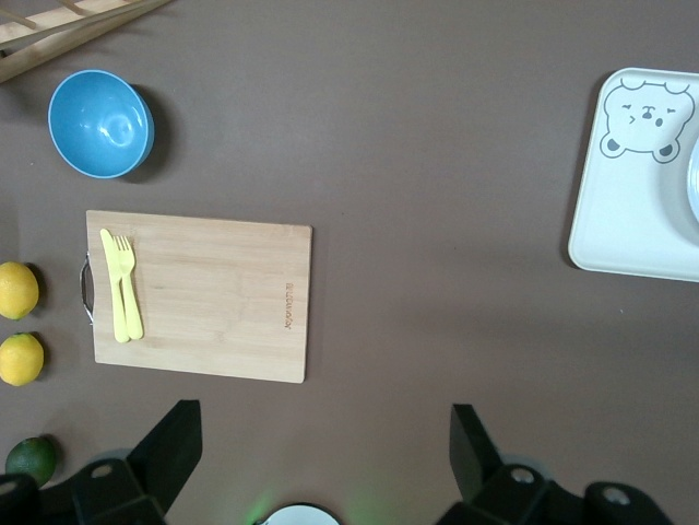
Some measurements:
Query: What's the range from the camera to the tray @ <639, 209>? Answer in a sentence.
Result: The tray @ <639, 209> appears at a camera distance of 22.6 inches.
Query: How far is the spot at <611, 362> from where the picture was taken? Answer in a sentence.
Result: From where the picture was taken, the spot at <611, 362> is about 24.4 inches away.
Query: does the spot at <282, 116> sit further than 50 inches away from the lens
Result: No.
